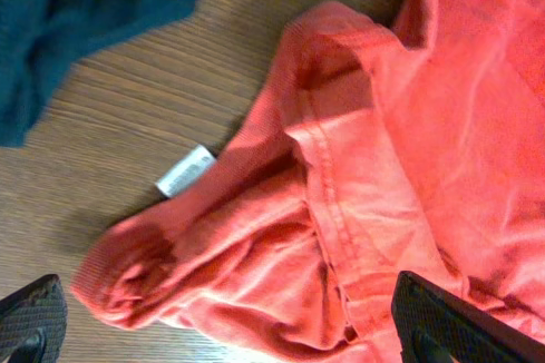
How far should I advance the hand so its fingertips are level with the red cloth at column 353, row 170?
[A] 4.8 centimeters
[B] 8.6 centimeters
B
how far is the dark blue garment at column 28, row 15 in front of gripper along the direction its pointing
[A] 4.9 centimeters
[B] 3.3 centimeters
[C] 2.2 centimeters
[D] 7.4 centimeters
D
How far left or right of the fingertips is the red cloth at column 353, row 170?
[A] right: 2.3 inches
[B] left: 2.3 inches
A
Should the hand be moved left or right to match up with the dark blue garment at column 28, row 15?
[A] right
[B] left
B
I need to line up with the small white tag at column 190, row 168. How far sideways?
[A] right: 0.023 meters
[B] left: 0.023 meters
B
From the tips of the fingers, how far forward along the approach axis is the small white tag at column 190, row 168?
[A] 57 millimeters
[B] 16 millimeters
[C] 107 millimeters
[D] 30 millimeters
C
